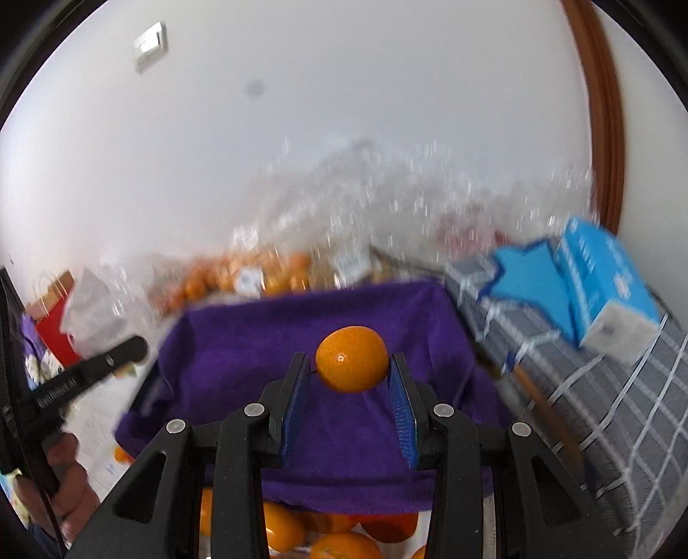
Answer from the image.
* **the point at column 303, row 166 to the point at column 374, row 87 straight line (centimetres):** 16.9
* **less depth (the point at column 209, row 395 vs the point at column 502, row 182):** point at column 209, row 395
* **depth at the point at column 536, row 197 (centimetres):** 33.6
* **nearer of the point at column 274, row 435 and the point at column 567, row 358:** point at column 274, row 435
